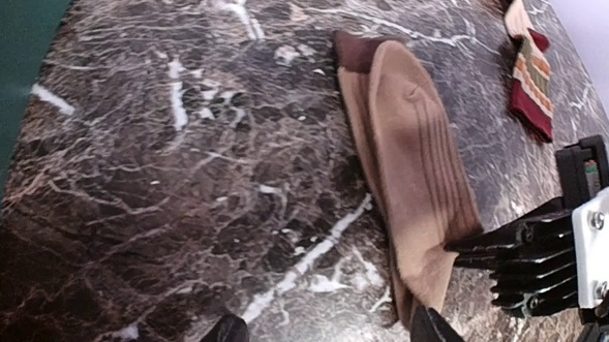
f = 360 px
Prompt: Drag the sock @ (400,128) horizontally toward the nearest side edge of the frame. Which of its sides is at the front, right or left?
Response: right

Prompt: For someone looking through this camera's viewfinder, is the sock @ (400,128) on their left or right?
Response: right

